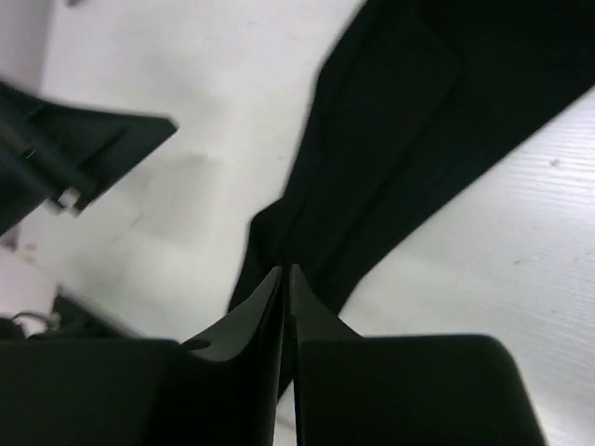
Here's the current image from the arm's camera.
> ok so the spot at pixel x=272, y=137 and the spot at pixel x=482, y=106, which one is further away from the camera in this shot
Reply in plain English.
The spot at pixel x=272, y=137 is further.
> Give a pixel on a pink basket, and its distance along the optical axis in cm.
I don't see the pink basket anywhere in the frame.
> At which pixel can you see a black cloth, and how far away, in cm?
x=400, y=139, 25.6 centimetres
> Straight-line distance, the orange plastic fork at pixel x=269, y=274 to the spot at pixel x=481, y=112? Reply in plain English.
I can't answer that: there isn't an orange plastic fork in the photo.
